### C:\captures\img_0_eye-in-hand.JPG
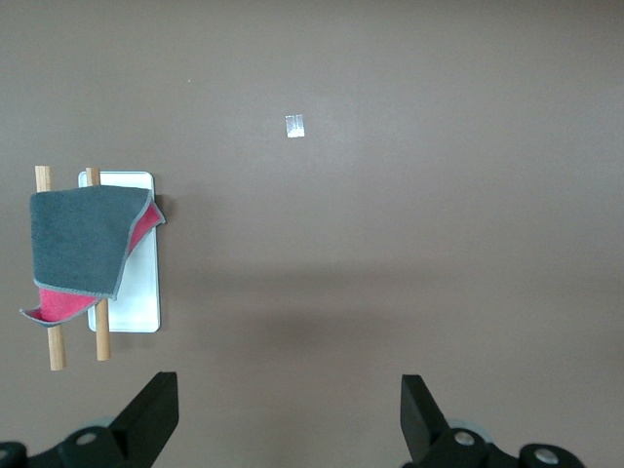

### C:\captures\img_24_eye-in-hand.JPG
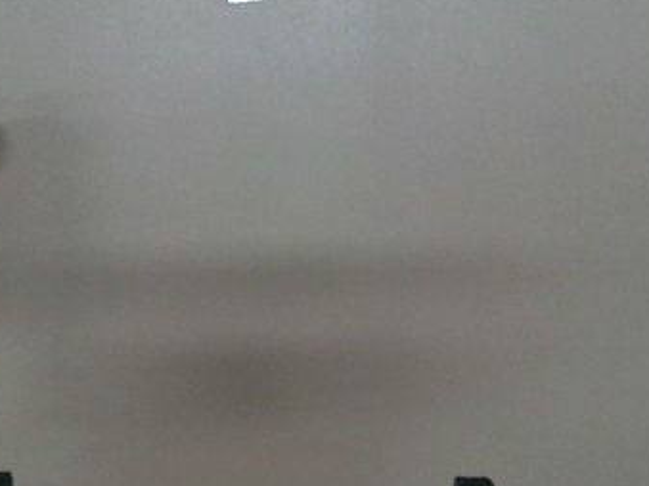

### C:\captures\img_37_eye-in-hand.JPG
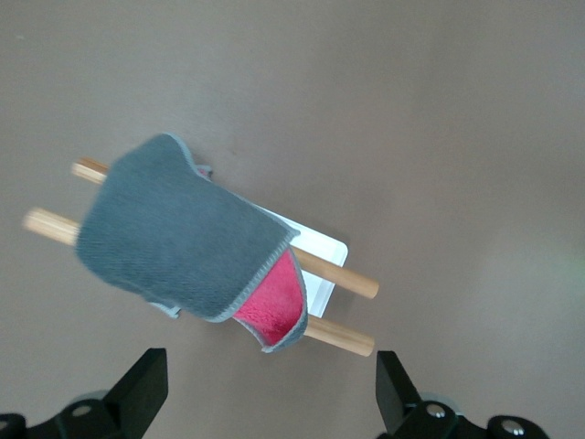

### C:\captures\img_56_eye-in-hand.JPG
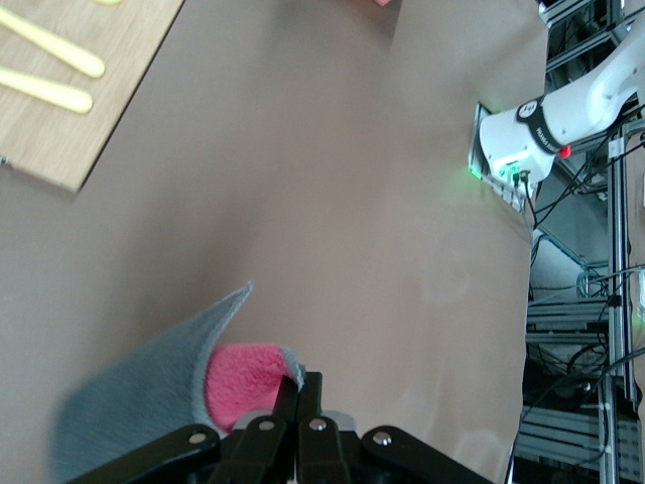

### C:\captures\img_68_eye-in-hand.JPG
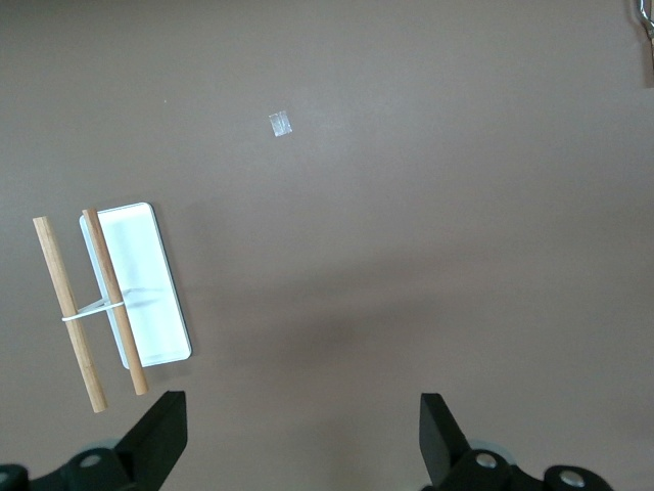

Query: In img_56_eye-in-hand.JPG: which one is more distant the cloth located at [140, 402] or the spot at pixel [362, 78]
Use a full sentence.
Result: When the cloth located at [140, 402] and the spot at pixel [362, 78] are compared by camera distance, the farther is the spot at pixel [362, 78].
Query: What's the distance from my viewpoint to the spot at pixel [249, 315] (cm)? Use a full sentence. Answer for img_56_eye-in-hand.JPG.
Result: Judging by eye, the spot at pixel [249, 315] is 51.1 centimetres from the camera.
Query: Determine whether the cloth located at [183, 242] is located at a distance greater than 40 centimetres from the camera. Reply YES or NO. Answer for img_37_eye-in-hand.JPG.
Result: NO
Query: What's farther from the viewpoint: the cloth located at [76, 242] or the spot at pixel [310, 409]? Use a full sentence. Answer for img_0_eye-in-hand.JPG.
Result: In terms of distance to the camera, between the cloth located at [76, 242] and the spot at pixel [310, 409] the larger belongs to the spot at pixel [310, 409].
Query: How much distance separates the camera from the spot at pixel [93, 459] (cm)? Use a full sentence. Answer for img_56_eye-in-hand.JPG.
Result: The scene depth at the spot at pixel [93, 459] is 35.3 centimetres.
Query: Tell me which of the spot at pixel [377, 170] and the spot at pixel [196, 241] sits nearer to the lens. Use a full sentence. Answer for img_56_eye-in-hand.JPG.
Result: The nearer to the camera, of the spot at pixel [377, 170] and the spot at pixel [196, 241], is the spot at pixel [196, 241].
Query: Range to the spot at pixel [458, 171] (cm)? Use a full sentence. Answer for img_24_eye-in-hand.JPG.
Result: From where the picture was taken, the spot at pixel [458, 171] is about 55.1 centimetres away.
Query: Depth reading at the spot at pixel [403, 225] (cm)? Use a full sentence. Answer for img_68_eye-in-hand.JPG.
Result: The spot at pixel [403, 225] has a depth from the camera of 56.8 centimetres.
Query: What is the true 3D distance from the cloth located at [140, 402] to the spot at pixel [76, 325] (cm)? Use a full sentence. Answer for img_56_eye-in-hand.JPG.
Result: The Euclidean distance from the cloth located at [140, 402] to the spot at pixel [76, 325] measures 23.1 centimetres.
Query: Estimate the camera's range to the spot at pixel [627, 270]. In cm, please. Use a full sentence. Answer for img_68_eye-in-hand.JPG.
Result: The z-distance from the camera to the spot at pixel [627, 270] is 57.5 centimetres.
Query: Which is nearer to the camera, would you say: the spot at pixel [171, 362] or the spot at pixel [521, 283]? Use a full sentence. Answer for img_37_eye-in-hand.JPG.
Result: The nearer to the camera, of the spot at pixel [171, 362] and the spot at pixel [521, 283], is the spot at pixel [171, 362].
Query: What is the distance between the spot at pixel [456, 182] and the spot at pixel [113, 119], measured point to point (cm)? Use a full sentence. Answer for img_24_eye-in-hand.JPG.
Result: The actual distance between the spot at pixel [456, 182] and the spot at pixel [113, 119] is close to 25.6 centimetres.
